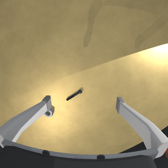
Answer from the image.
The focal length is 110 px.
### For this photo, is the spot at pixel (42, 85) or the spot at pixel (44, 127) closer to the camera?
spot at pixel (42, 85)

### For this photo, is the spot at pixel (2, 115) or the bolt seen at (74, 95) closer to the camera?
bolt seen at (74, 95)

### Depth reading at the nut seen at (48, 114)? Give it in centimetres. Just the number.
28.2

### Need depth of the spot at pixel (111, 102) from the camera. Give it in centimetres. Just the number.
26.8

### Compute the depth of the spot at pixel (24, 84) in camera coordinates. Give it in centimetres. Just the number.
26.5

